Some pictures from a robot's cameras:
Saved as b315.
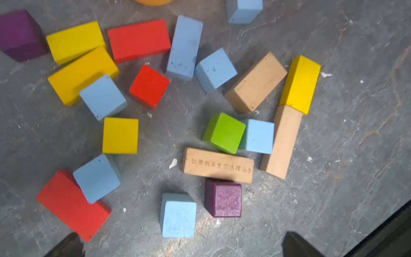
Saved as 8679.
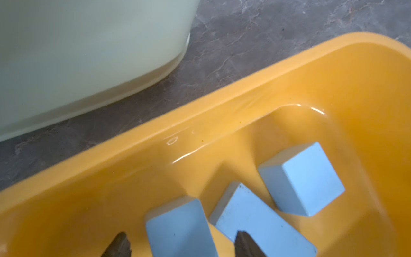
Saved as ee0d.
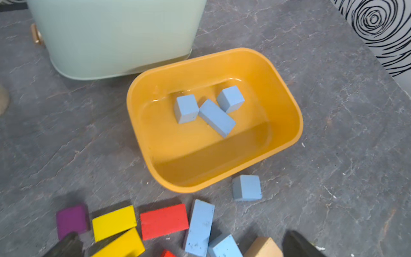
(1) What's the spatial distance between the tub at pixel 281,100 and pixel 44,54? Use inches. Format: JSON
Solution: {"value_in": 15}
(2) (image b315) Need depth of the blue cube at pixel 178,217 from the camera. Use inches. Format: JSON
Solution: {"value_in": 8}
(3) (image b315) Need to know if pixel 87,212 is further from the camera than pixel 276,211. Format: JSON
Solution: {"value": false}
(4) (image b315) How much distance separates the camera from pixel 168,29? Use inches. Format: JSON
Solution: {"value_in": 9}
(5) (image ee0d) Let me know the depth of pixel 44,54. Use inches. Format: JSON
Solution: {"value_in": 12}
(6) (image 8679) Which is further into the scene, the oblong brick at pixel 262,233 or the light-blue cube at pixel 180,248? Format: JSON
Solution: {"value": "oblong brick"}
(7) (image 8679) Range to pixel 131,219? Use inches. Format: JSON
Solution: {"value_in": 5}
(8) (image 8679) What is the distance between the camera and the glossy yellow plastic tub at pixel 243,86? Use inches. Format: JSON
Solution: {"value_in": 4}
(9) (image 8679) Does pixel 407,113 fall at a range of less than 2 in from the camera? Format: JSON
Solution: {"value": false}
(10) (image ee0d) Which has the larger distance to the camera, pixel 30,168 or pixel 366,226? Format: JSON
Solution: {"value": "pixel 366,226"}
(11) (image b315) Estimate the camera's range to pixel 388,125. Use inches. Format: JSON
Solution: {"value_in": 13}
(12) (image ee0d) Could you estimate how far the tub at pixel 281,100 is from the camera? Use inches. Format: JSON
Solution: {"value_in": 14}
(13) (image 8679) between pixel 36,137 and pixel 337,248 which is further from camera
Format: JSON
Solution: {"value": "pixel 337,248"}
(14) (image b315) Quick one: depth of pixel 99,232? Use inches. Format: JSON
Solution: {"value_in": 8}
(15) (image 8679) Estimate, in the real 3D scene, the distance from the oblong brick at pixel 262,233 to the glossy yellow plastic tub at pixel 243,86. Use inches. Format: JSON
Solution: {"value_in": 3}
